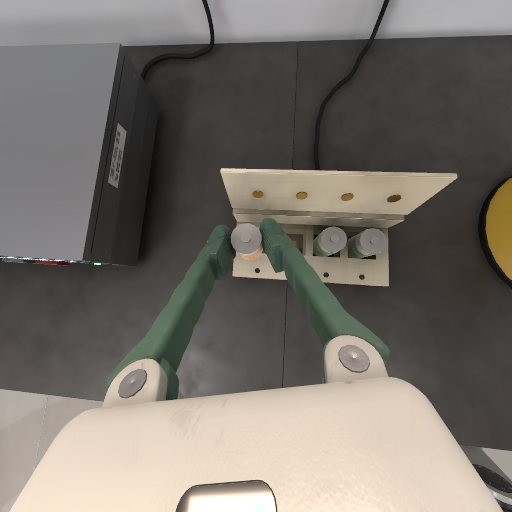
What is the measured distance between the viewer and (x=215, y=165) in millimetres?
282

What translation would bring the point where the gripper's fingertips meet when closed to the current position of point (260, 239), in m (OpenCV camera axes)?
(0.011, 0.002, -0.015)

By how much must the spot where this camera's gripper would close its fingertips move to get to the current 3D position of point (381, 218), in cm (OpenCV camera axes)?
(13.1, -2.1, 1.7)

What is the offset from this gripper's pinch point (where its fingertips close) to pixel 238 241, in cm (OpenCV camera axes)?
(-0.7, 0.4, -1.4)

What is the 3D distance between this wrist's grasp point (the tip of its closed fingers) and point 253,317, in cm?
12.0

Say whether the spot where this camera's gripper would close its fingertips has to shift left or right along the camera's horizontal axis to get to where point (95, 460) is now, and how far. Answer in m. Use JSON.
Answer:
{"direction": "left", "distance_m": 0.029}

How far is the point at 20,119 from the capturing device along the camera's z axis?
8.35 inches

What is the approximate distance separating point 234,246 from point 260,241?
22 millimetres

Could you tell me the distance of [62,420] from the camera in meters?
1.03

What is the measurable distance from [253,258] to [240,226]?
4.2cm

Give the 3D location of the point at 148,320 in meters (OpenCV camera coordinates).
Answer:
(-0.142, 0.085, 0.260)

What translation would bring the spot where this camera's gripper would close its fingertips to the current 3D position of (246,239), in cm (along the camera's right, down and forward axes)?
(0.0, 0.2, -1.7)

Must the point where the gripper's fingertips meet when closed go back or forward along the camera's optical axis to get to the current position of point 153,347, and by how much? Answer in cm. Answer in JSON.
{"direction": "back", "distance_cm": 9.3}

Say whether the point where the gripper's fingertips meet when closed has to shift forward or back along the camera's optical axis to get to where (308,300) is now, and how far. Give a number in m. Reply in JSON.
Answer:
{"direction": "back", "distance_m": 0.077}

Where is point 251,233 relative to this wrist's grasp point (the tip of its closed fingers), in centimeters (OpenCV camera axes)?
(0.4, -0.3, -1.4)

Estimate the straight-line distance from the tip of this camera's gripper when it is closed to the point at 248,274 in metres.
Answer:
0.06

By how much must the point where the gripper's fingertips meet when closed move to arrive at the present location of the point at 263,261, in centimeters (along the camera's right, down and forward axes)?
(1.6, 2.2, 4.8)

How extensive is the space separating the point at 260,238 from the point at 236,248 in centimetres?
2.1

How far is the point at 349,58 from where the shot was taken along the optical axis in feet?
0.95

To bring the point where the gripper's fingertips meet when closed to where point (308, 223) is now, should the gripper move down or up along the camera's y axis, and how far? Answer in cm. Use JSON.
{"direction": "up", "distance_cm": 2.1}
